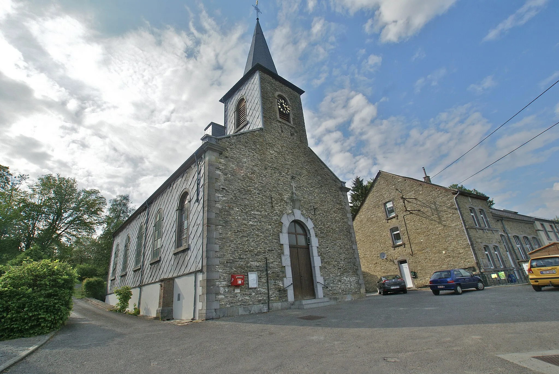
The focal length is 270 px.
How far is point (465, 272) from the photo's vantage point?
13.6 metres

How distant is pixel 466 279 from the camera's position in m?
13.3

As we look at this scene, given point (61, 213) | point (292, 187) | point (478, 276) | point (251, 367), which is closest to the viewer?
point (251, 367)

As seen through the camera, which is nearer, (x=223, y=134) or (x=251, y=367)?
(x=251, y=367)

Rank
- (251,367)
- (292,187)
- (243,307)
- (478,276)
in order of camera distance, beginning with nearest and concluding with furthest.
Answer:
(251,367), (243,307), (292,187), (478,276)

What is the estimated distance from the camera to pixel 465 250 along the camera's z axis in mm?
17312

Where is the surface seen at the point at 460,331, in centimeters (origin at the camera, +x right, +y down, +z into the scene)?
(342, 273, 514)

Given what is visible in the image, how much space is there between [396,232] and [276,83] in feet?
49.0

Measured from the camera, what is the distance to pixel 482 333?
488cm

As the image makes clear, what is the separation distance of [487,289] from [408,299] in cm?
594

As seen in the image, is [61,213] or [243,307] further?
[61,213]

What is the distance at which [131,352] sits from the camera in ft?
16.5

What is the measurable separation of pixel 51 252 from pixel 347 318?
32.8m

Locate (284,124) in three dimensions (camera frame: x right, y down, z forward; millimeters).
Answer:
(271, -3337, 14602)

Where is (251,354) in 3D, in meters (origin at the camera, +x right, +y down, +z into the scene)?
(-0.47, 2.80, 4.55)

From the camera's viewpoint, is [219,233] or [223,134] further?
[223,134]

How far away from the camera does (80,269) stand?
30.4 meters

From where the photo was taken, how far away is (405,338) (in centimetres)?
489

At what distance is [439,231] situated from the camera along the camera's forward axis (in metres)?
18.9

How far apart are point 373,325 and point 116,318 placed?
10469 mm

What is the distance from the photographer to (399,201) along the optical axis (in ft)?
71.3

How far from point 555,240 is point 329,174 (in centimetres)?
2719

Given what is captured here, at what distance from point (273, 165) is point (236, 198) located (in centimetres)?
295
